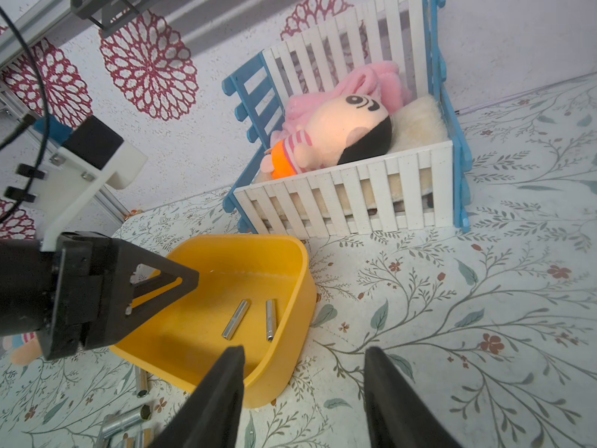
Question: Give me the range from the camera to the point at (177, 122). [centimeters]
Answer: 61.8 cm.

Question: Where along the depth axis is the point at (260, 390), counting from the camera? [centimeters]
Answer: 21.1 cm.

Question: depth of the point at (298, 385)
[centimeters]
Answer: 24.3 cm.

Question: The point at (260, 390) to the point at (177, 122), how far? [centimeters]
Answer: 60.7 cm.

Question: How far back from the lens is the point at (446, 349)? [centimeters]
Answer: 21.6 cm.

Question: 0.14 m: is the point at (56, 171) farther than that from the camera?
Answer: Yes.

